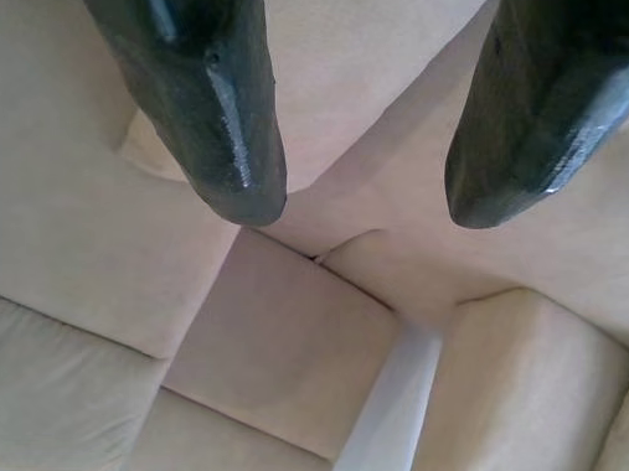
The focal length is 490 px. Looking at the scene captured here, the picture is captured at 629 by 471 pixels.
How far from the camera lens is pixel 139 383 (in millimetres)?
685

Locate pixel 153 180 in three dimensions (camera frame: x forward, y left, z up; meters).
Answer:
(0.663, 0.215, 0.073)

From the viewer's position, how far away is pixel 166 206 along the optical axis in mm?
673

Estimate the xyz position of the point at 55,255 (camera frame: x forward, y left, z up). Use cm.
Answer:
(63.6, 33.5, -2.7)

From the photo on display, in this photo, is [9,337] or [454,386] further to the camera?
[454,386]

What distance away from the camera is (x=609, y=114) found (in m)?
0.064

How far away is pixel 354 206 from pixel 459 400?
429 millimetres

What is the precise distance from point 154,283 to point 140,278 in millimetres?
19

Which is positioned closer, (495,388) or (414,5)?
(414,5)

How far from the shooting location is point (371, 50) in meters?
0.456

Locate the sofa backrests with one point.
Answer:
(283, 353)

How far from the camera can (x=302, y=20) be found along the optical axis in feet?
1.377

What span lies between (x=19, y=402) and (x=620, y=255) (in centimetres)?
92.9

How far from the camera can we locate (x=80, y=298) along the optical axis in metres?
0.653

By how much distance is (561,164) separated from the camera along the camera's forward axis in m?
0.068

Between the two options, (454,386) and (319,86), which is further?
(454,386)

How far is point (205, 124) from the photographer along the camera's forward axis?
0.209ft

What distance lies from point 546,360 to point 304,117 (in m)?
0.703
